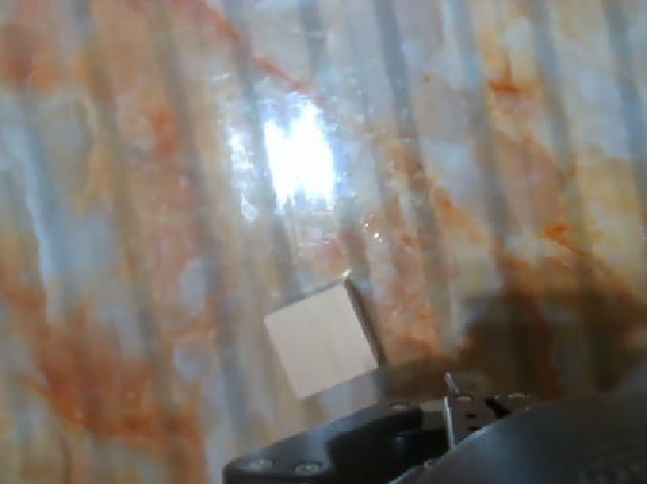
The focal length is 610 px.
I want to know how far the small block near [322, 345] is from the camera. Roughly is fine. Depth: 0.33 m.
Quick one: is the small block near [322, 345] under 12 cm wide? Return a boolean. true
